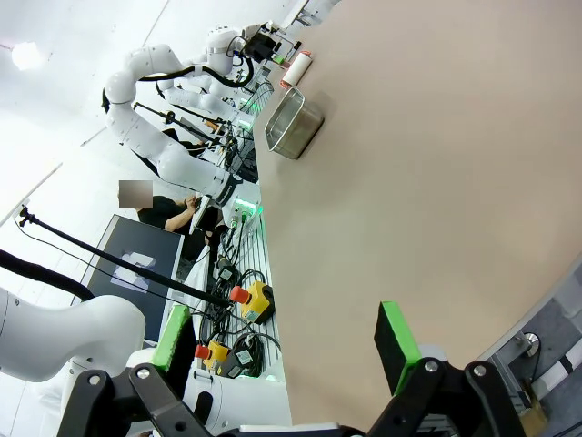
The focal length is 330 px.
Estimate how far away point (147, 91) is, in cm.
355.4
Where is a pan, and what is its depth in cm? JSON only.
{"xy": [293, 123], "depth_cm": 59.4}
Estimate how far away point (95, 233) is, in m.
3.176
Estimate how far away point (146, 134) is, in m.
0.978
